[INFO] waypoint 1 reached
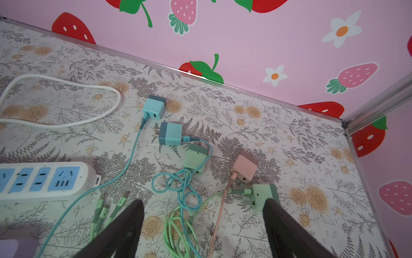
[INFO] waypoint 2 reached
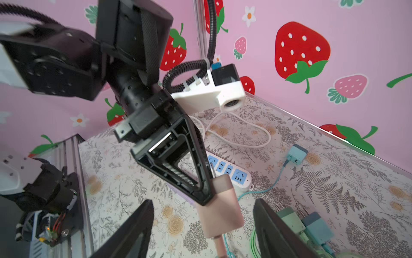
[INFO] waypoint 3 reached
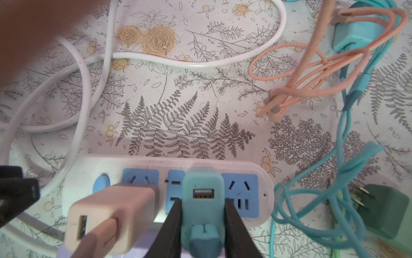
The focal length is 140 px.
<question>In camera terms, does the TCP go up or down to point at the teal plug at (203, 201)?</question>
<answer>Up.</answer>
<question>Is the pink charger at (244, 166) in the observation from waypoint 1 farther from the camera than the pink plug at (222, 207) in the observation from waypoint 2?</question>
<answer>Yes.</answer>
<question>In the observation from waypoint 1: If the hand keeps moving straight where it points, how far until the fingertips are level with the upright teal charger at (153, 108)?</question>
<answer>246 millimeters.</answer>
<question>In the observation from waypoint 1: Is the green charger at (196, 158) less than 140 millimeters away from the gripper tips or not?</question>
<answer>No.</answer>
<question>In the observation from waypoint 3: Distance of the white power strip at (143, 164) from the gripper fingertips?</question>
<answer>70 millimeters.</answer>
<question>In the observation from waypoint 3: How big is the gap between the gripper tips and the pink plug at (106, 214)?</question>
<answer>56 millimeters.</answer>
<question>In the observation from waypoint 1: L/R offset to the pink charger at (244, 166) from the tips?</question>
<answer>82 millimeters to the right.</answer>
